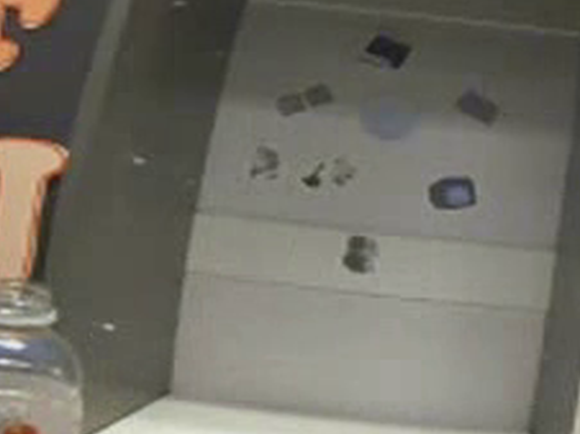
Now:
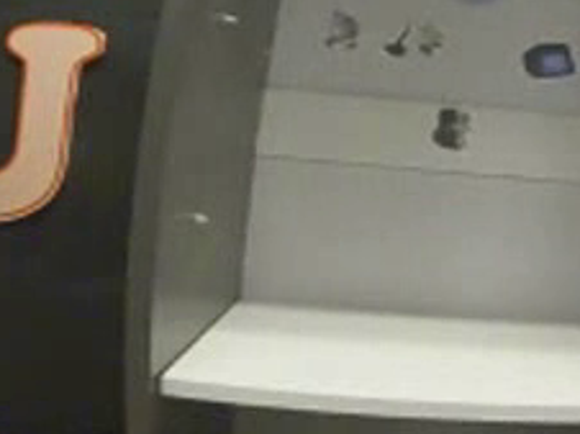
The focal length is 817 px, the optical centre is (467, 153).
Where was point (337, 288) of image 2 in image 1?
[255, 391]
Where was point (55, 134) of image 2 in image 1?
[22, 240]
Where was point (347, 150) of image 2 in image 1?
[267, 270]
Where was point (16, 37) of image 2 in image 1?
out of view
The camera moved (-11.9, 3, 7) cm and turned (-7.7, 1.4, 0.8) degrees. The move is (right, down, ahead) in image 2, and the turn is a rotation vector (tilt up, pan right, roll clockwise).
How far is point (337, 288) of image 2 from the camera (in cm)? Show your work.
In image 1: (255, 391)
Lens distortion: too large to triangulate
Depth ≈ 78.8 cm
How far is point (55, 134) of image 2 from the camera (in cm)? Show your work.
In image 1: (22, 240)
Lens distortion: too large to triangulate
Depth ≈ 89.3 cm
